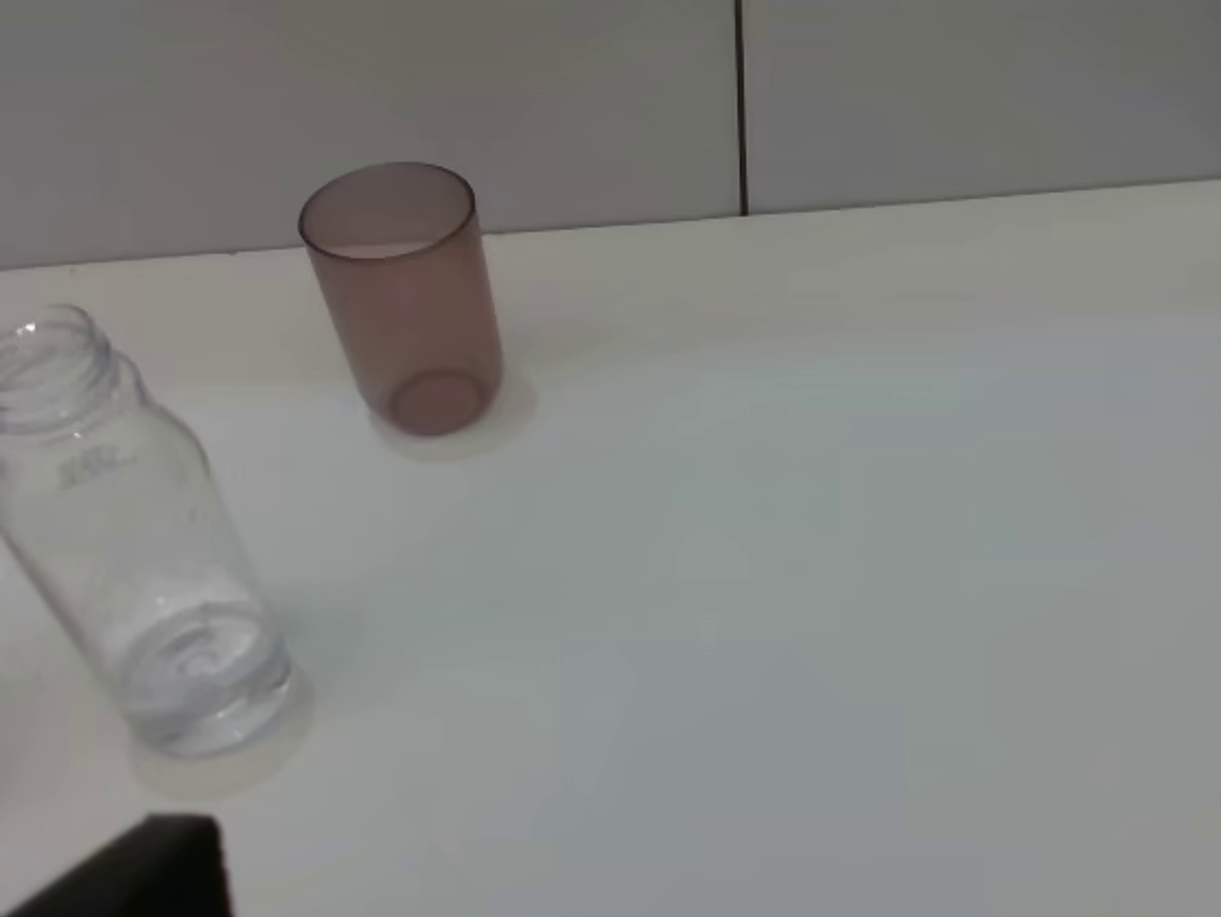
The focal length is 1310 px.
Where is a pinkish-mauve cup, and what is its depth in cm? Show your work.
Position in the image: (405, 296)
Edges: (370, 167), (464, 426)
Apparent size = √((464 − 370)² + (426 − 167)²) = 276 px
Real size ≈ 11.6 cm
Depth = focal length × real size ÷ apparent size = 1310 × 11.6 ÷ 276 = 55.1 cm
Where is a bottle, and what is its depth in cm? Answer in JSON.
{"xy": [138, 570], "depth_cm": 40.4}
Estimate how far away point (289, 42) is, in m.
0.633
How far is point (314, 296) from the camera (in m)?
0.677
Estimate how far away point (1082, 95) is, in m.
0.666
